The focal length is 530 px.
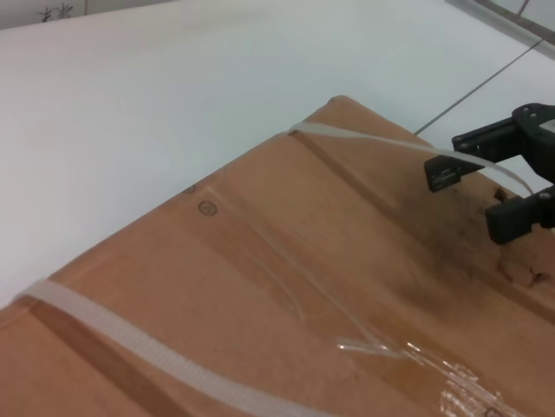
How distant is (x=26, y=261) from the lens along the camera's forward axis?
39.6 cm

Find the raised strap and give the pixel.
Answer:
(414, 145)

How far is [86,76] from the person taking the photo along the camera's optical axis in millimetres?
589

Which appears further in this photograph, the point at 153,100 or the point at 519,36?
the point at 519,36

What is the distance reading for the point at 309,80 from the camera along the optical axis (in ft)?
2.41

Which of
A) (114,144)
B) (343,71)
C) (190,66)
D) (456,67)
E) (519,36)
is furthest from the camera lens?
(519,36)

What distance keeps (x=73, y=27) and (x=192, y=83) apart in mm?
166

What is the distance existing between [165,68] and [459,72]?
1.715ft

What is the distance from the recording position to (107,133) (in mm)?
529

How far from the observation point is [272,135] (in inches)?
23.96

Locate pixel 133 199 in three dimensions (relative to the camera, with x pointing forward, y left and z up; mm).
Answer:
(472, 123, 10)

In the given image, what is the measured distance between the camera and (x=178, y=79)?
25.16 inches

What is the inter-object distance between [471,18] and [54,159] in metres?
0.99

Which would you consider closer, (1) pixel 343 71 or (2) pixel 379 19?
(1) pixel 343 71

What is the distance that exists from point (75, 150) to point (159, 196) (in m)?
0.09

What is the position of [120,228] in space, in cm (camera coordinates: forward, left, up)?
(44.4, 12.6, -1.5)

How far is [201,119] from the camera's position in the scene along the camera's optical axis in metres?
0.59

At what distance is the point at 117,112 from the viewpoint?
557 mm
